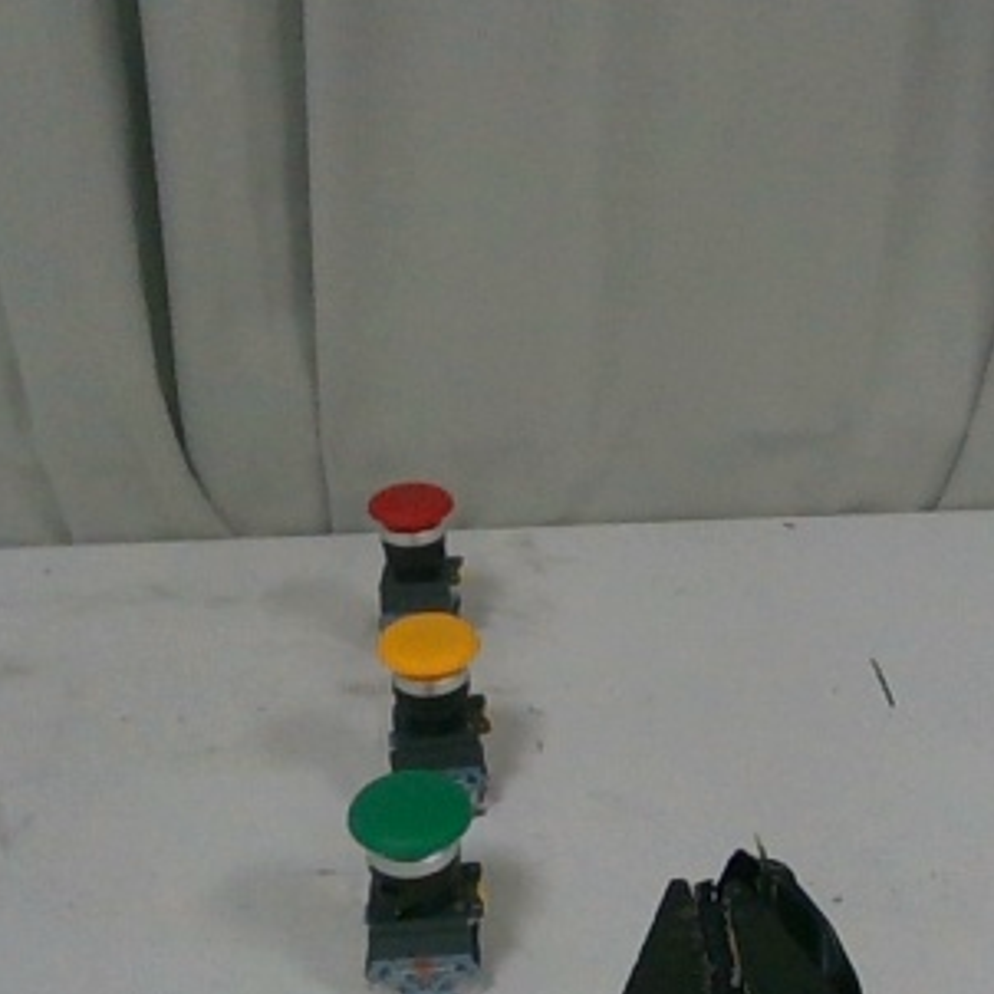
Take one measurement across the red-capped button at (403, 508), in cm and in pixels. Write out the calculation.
Physical size ≈ 3.7 cm
Endpoints: (370, 508), (452, 508)
Size in pixels = 452 − 370 = 82 px
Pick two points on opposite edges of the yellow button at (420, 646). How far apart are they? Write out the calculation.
Physical size ≈ 3.6 cm
Endpoints: (380, 646), (478, 646)
Size in pixels = 478 − 380 = 98 px
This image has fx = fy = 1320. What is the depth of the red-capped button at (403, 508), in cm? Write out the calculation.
Distance from the camera = focal length × physical size ÷ size in pixels = 1320 × 3.7 ÷ 82 = 59.6 cm
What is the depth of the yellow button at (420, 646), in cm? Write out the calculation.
Distance from the camera = focal length × physical size ÷ size in pixels = 1320 × 3.6 ÷ 98 = 48.5 cm
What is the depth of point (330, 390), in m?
0.650
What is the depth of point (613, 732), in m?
0.559
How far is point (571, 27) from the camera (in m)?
0.556
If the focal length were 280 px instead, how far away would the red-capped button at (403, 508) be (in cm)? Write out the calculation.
Distance from the camera = focal length × physical size ÷ size in pixels = 280 × 3.7 ÷ 82 = 12.6 cm
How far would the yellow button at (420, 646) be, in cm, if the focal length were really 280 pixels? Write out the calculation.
Distance from the camera = focal length × physical size ÷ size in pixels = 280 × 3.6 ÷ 98 = 10.3 cm
